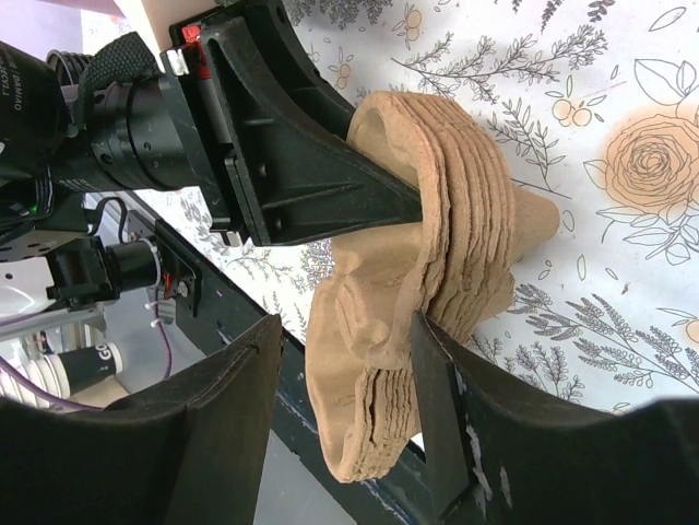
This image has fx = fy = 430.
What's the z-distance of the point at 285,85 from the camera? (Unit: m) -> 0.210
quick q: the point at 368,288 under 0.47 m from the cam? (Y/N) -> Y
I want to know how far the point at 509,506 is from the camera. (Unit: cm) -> 6.3
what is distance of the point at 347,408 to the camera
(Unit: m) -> 0.253
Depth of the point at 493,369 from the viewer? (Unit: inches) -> 3.7
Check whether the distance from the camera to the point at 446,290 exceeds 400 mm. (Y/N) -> N
